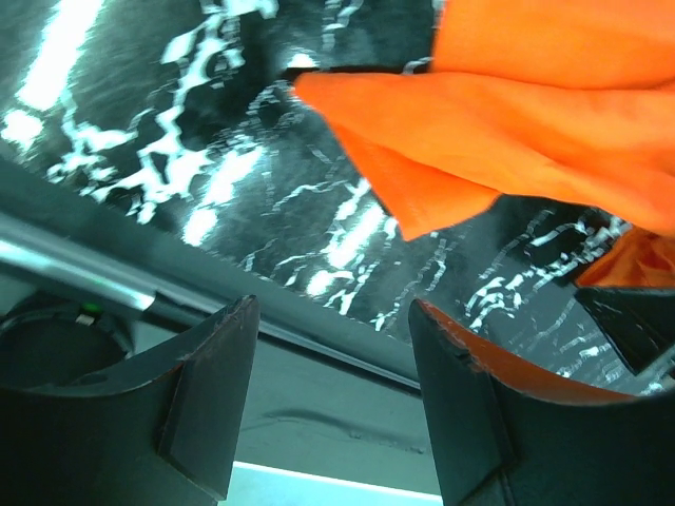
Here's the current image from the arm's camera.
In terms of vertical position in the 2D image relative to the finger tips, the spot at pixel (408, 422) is further down.
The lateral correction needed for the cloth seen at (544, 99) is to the right.
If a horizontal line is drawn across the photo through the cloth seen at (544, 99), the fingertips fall below it.
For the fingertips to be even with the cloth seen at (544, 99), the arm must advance 0.126m.
